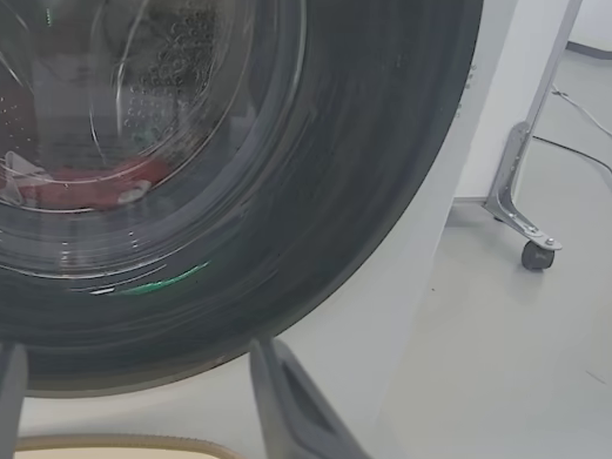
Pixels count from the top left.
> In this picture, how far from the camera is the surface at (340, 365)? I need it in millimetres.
505 mm
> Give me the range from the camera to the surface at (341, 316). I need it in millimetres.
477 mm
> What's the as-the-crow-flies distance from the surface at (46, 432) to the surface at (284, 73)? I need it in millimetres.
331 mm
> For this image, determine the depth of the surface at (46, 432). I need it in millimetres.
428 mm
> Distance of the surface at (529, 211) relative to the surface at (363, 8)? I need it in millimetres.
1122 mm
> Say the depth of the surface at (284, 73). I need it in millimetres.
374 mm
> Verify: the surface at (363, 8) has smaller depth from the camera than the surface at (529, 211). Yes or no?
yes
